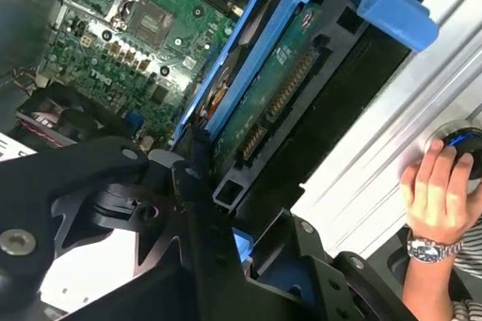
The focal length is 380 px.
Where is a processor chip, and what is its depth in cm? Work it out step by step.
Pixel: (151, 24)
Opposite edges: (134, 14), (167, 33)
Span in the image = √((167 - 134)² + (33 - 14)²) = 38 px
True span ≈ 4.1 cm
Depth = focal length · true span / span in the image = 380 · 4.1 / 38 = 41.0 cm
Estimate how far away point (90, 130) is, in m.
0.37
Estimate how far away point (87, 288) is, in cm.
65.4
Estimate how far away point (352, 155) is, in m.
0.50
